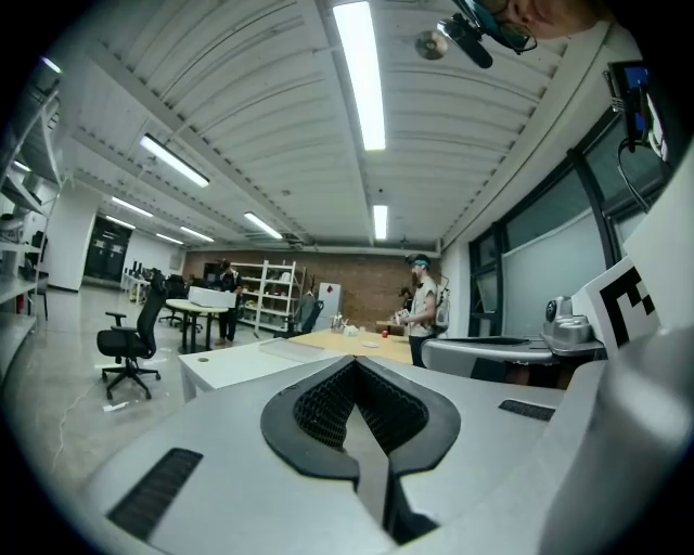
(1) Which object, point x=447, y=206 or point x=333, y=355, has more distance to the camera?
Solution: point x=447, y=206
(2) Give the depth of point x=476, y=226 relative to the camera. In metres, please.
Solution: 2.4
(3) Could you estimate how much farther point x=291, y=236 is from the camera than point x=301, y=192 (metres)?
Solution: 1.9
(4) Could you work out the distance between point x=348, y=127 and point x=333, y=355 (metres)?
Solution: 1.9
